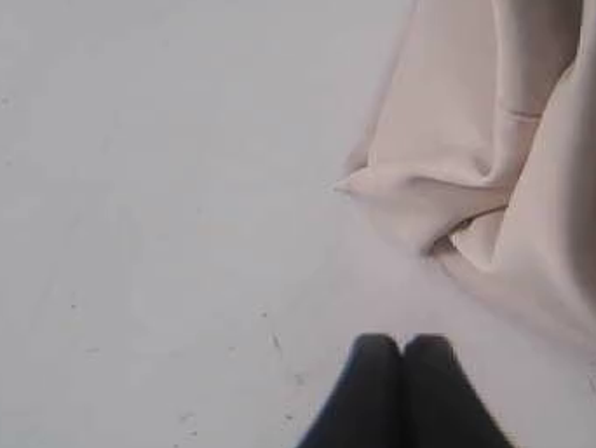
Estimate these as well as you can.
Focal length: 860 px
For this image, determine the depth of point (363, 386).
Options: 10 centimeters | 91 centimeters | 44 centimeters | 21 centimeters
10 centimeters
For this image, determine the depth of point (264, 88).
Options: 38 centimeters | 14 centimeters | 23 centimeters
38 centimeters
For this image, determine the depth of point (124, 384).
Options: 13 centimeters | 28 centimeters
28 centimeters
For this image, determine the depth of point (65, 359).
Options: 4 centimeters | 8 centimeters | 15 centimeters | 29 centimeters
29 centimeters
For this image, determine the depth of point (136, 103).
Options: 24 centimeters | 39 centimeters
39 centimeters
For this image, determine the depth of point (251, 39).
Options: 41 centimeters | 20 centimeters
41 centimeters
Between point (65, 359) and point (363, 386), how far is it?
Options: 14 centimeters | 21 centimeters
21 centimeters
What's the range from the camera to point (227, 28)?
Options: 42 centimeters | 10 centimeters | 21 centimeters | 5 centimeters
42 centimeters
